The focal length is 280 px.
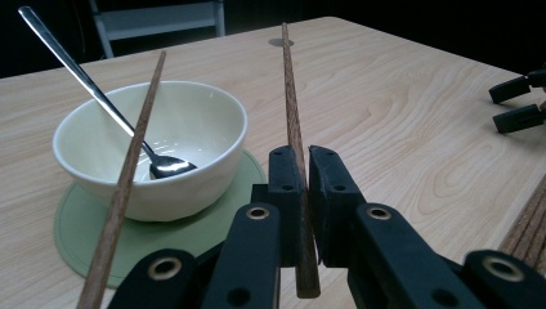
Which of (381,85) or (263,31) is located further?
(263,31)

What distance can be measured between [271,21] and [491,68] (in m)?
1.79

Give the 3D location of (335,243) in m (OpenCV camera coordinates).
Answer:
(0.018, 0.026, 0.079)

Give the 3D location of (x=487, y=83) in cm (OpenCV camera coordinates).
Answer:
(35.0, -11.5, 44.8)

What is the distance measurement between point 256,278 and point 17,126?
349 mm

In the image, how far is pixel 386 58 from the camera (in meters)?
0.50

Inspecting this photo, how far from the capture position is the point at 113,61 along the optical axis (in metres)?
0.42

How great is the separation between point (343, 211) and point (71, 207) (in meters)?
0.21

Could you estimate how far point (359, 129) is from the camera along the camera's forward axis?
32.0 centimetres

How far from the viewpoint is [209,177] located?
0.16 meters

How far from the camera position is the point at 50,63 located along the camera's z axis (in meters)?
1.32

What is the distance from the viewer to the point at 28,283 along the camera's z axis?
0.17 m

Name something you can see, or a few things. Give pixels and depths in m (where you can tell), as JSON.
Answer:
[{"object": "chopstick", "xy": [292, 108]}, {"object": "bowl", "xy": [195, 174], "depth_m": 0.152}, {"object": "mat", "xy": [83, 237], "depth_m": 0.189}]

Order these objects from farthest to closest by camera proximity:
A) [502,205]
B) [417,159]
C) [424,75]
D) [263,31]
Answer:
[263,31], [424,75], [417,159], [502,205]

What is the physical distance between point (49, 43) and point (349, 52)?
0.46m

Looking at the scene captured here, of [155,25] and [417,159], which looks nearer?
[417,159]

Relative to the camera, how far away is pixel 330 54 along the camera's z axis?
0.50 metres

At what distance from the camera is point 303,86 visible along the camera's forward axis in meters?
0.39
